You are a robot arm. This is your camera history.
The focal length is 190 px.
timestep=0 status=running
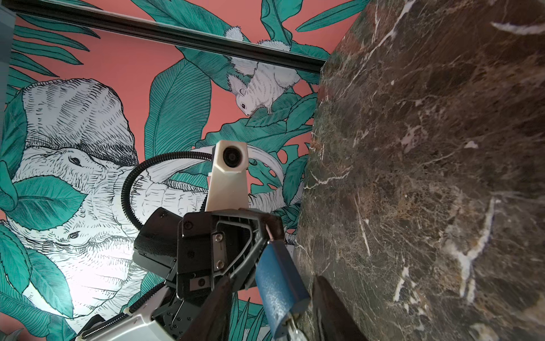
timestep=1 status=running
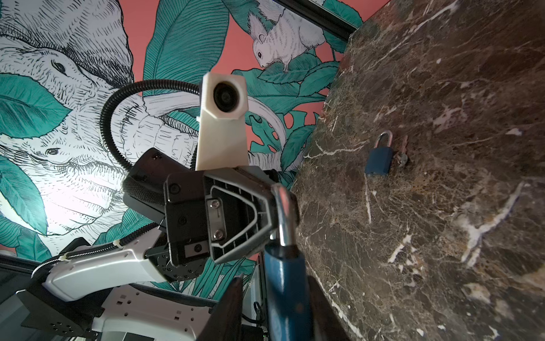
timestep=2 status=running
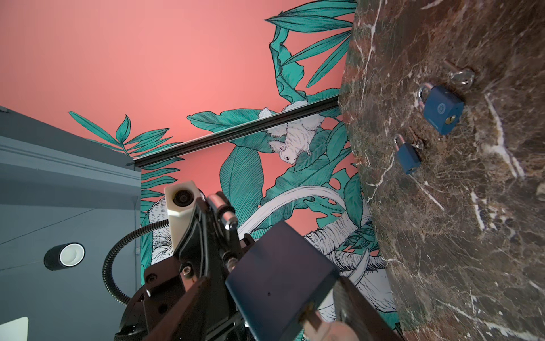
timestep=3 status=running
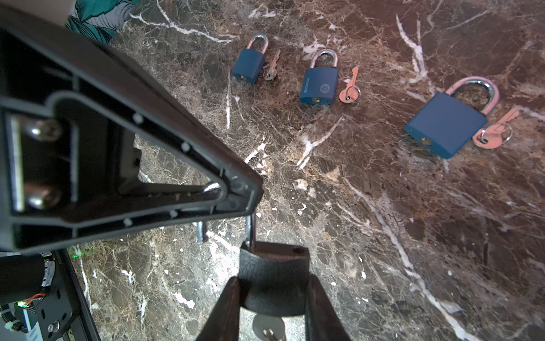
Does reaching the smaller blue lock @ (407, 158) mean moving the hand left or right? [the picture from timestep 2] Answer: Right
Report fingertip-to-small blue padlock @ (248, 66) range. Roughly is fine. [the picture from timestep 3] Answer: Roughly 25cm
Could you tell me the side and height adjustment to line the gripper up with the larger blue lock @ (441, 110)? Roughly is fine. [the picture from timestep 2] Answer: Right 18cm, up 5cm
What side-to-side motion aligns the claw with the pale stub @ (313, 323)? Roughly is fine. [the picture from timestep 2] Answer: Right 2cm
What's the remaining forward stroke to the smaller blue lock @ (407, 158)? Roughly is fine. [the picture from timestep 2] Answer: Roughly 21cm
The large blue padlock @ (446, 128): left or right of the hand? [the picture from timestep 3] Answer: Right
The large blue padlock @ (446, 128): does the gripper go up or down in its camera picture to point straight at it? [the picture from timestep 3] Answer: Up
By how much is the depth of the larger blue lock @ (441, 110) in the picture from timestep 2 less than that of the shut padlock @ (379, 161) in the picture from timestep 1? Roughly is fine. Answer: 7cm
